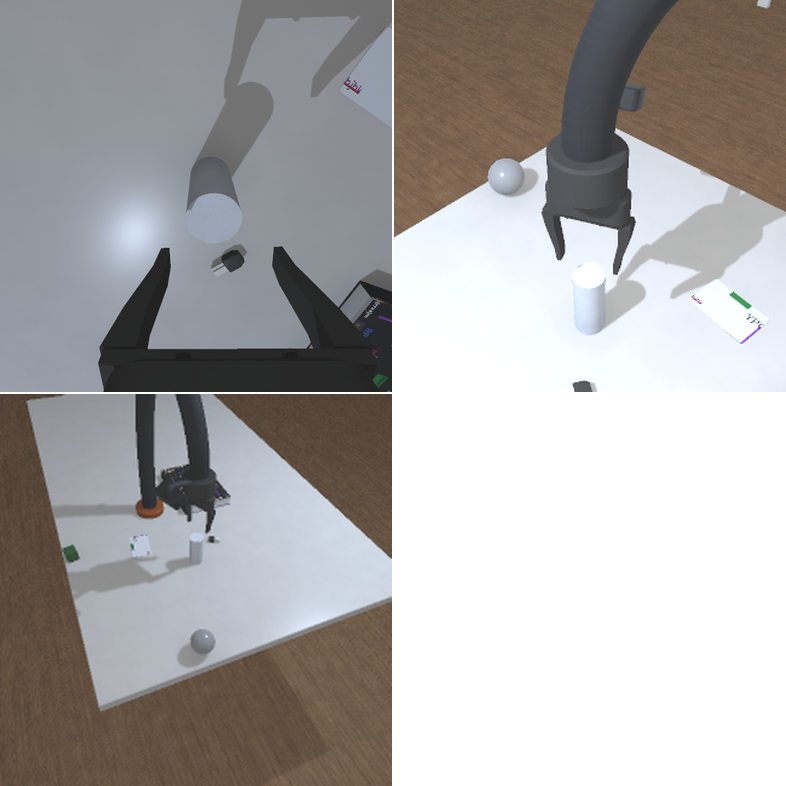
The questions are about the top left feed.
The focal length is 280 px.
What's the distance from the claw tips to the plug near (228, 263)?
13.3 cm.
